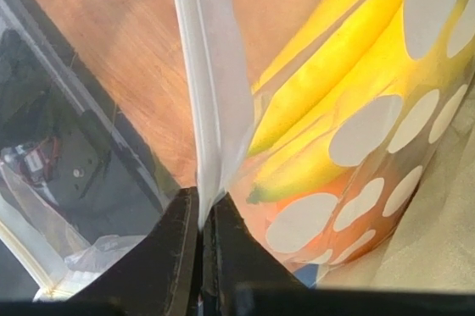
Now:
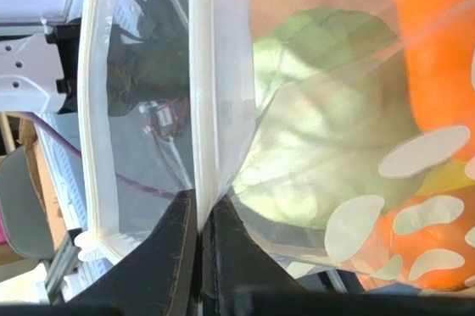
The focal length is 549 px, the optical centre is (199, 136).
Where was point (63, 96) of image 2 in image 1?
out of view
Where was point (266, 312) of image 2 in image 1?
on the gripper
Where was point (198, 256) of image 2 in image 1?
on the gripper
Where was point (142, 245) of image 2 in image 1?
on the gripper
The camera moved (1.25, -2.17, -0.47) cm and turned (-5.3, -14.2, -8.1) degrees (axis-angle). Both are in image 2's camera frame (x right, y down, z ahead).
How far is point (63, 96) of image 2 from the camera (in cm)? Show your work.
Match in image 1: out of view, so can't triangulate
Depth ≈ 49.6 cm
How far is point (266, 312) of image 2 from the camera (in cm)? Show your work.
Match in image 1: it moves with the camera, so can't triangulate
Depth ≈ 3.4 cm
